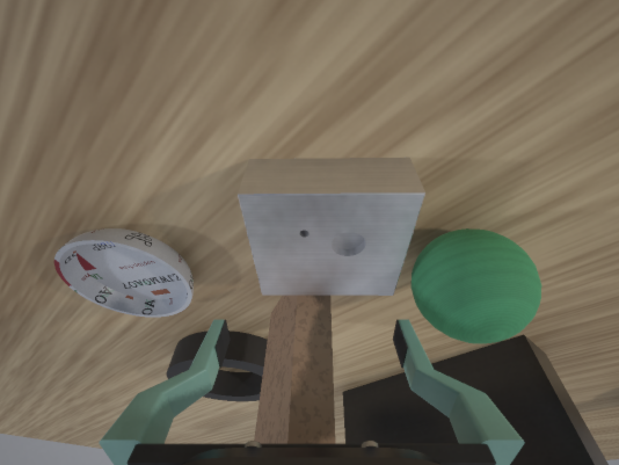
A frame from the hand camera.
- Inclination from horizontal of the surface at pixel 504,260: 76 degrees
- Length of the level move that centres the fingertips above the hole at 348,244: 4.5 centimeters
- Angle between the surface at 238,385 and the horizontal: 90 degrees
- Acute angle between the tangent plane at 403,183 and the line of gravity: 0 degrees
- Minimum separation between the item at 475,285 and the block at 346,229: 0.8 centimeters
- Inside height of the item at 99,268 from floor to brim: 1.1 centimeters
